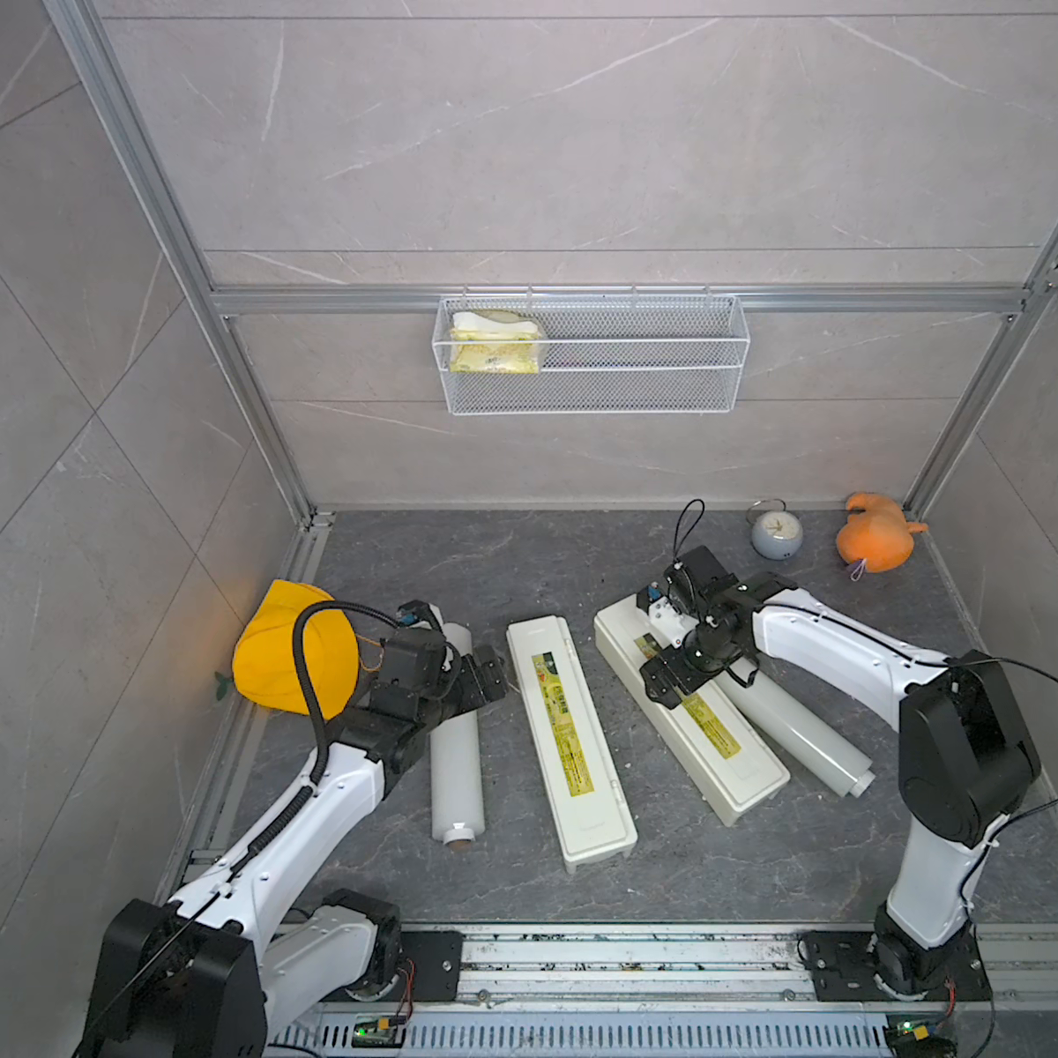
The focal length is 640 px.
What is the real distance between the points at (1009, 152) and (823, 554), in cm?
61.9
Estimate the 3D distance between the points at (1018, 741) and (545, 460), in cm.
84.8
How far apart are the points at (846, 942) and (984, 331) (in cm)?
89.2
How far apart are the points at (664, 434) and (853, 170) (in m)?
0.47
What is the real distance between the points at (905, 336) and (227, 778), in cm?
121.7
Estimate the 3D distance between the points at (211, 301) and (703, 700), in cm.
89.6
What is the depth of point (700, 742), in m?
0.84
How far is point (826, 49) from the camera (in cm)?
72.3
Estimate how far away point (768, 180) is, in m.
0.83
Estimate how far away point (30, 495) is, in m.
0.66
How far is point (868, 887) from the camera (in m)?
0.81
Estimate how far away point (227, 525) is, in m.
1.01
